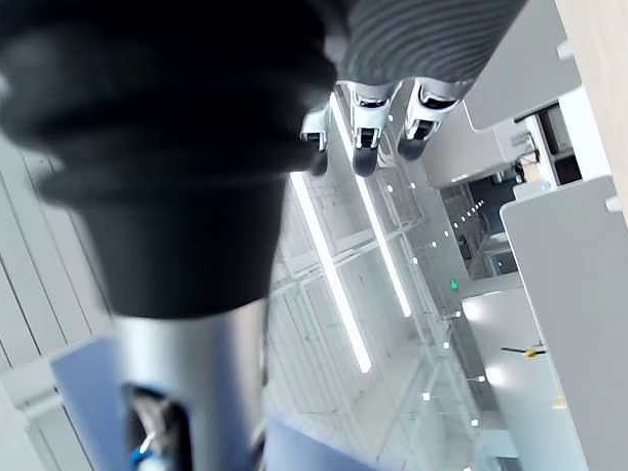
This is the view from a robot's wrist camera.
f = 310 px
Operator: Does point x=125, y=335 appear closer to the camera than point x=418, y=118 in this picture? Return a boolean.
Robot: True
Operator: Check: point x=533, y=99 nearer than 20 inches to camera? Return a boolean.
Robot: False
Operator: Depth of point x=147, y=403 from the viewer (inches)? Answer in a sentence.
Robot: From the viewpoint of this photo, point x=147, y=403 is 2.5 inches away.
